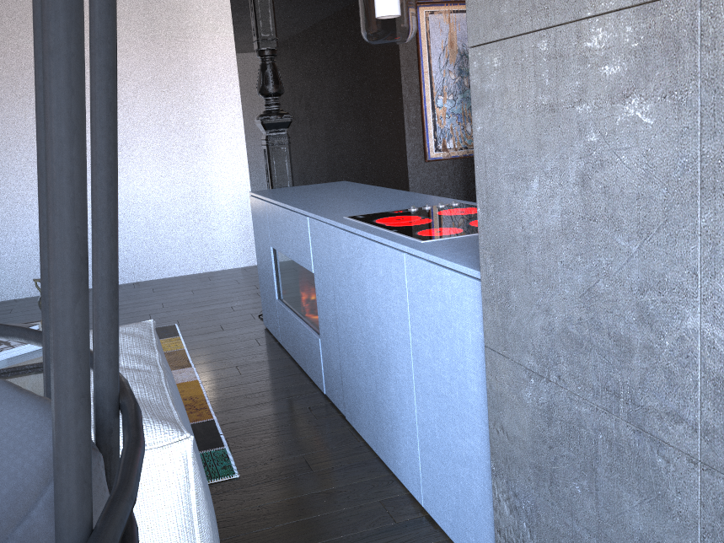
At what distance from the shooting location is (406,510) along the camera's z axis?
235 cm

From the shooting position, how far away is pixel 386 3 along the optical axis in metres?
2.48

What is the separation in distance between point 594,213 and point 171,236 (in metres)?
5.57

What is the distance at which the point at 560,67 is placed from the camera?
1.30 meters

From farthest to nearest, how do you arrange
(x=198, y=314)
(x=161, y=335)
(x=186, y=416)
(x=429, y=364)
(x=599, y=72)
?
1. (x=198, y=314)
2. (x=161, y=335)
3. (x=429, y=364)
4. (x=186, y=416)
5. (x=599, y=72)

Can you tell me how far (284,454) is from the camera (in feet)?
9.24

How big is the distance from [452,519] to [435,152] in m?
5.28

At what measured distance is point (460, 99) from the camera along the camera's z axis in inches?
277

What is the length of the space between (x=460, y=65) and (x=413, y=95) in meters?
0.54

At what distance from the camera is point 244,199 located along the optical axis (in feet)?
21.6

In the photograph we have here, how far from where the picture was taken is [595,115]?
123 cm

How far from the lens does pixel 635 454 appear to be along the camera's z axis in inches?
49.7

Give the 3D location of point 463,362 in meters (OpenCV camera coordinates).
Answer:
(0.26, 0.23, 1.89)

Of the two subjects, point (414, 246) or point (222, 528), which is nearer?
point (414, 246)

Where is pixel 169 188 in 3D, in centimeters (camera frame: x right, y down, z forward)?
(-164, -71, 637)

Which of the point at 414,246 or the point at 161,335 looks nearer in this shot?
the point at 414,246

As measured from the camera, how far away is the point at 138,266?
640 cm

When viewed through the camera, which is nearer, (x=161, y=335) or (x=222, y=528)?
(x=222, y=528)

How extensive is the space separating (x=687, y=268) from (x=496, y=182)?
22.0 inches

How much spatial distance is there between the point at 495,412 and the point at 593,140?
740mm

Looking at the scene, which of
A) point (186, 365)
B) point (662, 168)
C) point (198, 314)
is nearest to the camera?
point (662, 168)

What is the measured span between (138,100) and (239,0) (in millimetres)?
1640

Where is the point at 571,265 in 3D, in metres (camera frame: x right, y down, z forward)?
(0.38, -0.01, 1.36)
